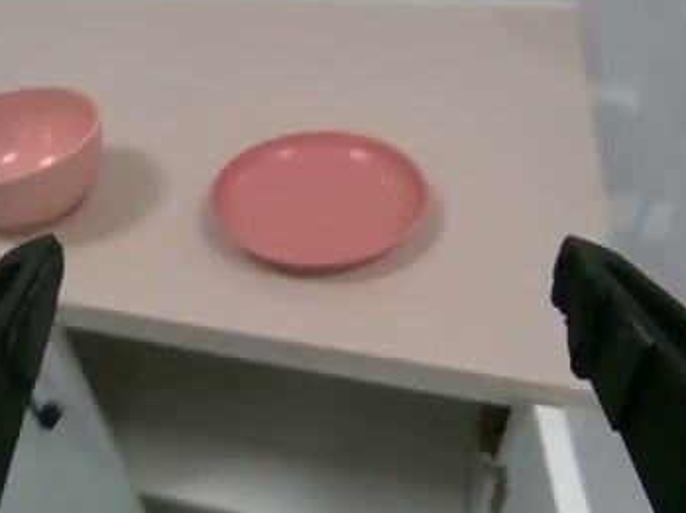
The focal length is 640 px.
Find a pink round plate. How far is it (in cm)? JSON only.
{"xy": [321, 193], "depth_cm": 52.3}
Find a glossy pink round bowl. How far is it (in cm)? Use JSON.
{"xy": [10, 150], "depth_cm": 56.1}
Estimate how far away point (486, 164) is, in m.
0.53
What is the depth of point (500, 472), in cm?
46.4
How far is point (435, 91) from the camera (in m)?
0.61
